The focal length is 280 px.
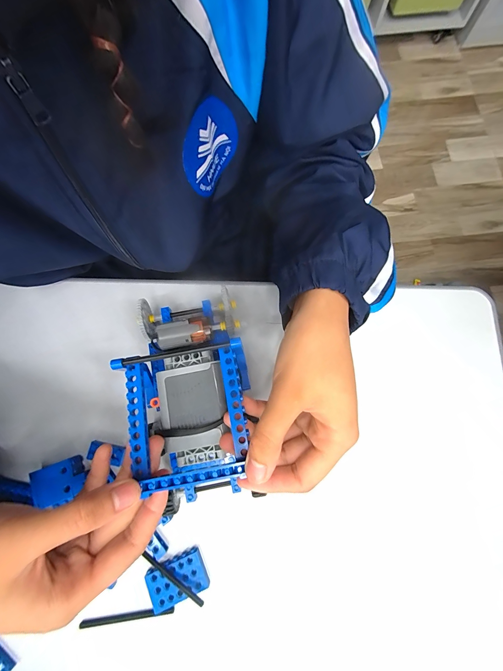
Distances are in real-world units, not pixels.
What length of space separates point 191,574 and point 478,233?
1.23 meters

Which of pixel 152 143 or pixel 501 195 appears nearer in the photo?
pixel 152 143

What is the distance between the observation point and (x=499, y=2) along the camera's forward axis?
1.05 meters

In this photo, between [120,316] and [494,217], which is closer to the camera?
[120,316]

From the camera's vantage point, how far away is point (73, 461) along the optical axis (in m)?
0.26

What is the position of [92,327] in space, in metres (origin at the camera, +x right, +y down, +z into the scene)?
(-0.162, -0.009, 0.287)

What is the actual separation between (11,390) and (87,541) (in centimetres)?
18.8

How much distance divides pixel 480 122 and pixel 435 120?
0.583 feet

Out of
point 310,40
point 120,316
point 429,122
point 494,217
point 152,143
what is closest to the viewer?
point 152,143

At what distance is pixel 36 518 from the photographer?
0.14 meters

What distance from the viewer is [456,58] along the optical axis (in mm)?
1044

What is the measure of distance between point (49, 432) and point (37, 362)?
70 mm

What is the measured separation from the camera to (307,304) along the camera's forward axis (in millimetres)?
187

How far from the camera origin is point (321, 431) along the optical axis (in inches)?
6.99

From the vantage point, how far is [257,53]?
20.4 centimetres

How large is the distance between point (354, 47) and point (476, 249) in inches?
38.87

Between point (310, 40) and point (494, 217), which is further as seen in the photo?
point (494, 217)

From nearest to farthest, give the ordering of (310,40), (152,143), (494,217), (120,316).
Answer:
1. (152,143)
2. (310,40)
3. (120,316)
4. (494,217)

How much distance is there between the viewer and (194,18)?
0.17 meters

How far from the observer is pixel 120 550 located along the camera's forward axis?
0.561 feet

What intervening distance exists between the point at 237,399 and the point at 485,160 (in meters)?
1.39

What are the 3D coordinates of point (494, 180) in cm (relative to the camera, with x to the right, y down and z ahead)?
(87.1, -55.4, 100.8)

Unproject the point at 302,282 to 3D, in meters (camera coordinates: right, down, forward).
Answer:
(0.036, -0.037, 0.199)
